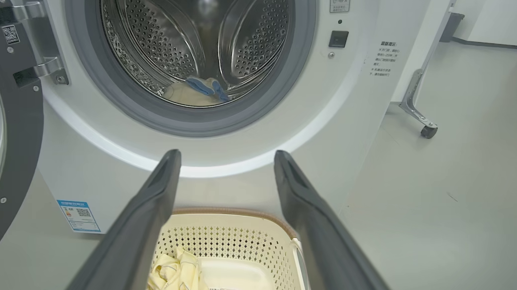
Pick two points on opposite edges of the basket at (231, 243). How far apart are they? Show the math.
Physical size ≈ 16.8 cm
Edges: (230, 288), (233, 209)
Size in the image = √((233 - 230)² + (288 - 209)²) = 79 px
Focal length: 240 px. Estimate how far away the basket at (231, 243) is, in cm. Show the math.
Depth = focal length · physical size / size in the image = 240 · 16.8 / 79 = 51.0 cm
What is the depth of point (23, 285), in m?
0.48
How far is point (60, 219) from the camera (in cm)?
60.3
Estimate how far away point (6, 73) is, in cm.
27.3
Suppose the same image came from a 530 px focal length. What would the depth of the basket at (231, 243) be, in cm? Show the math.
Depth = focal length · physical size / size in the image = 530 · 16.8 / 79 = 112.7 cm
